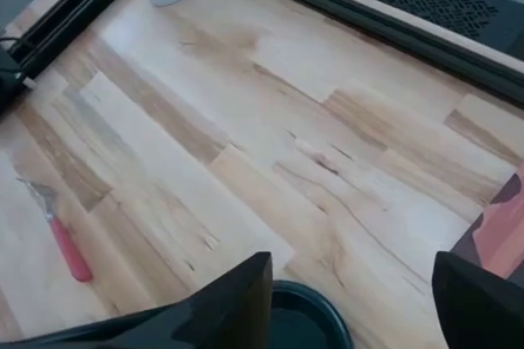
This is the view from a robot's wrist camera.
Query: If a perception system reported the pink-handled fork at (60, 239)'s side relative to the gripper in the camera view with left and right swapped by a bug, which side would it report, left or right?
Result: Right
Query: Panning which way, right or left, would carry the pink-handled fork at (60, 239) out of view before it ever reaches the centre?
Result: Right
